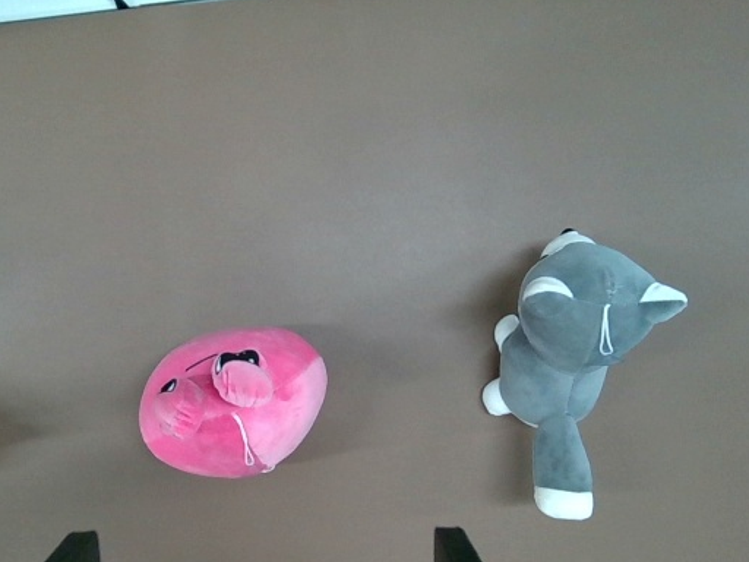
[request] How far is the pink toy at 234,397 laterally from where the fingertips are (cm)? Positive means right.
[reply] -4.3
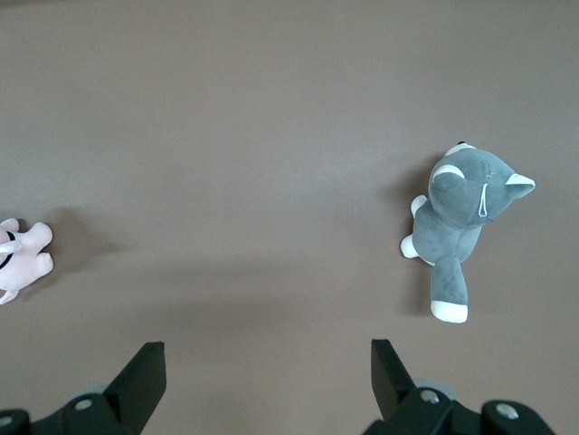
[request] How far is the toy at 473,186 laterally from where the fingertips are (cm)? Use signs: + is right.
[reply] 26.2
